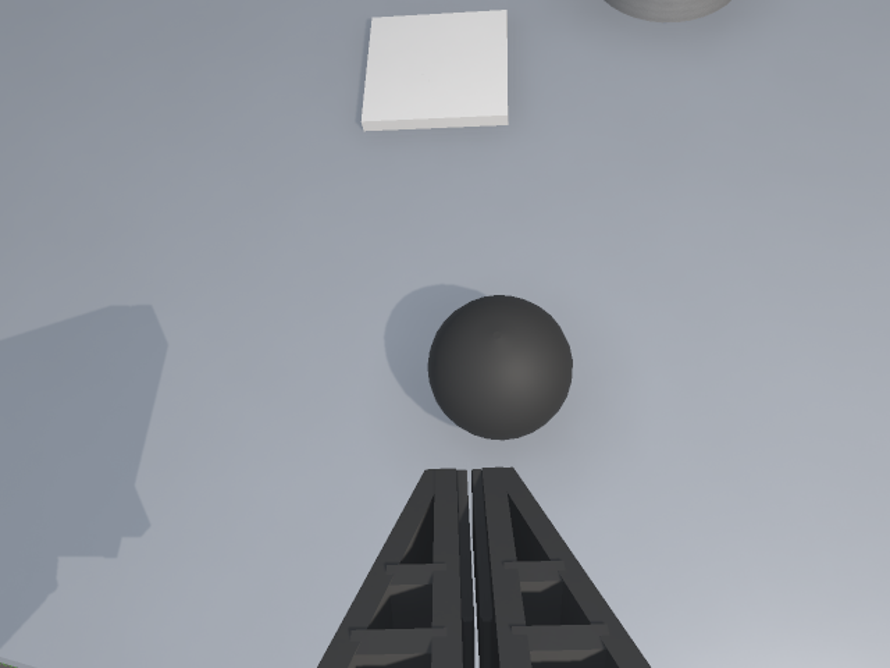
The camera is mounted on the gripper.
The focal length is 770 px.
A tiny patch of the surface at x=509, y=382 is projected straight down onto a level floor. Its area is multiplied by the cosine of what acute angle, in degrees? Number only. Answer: 36
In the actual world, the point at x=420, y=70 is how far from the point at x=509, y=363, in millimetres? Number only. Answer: 203
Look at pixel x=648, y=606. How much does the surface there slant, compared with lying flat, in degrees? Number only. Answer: 0
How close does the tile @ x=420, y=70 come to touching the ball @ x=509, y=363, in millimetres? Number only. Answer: 121
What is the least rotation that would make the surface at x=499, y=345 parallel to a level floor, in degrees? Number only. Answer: 9
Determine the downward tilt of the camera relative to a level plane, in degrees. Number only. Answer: 63
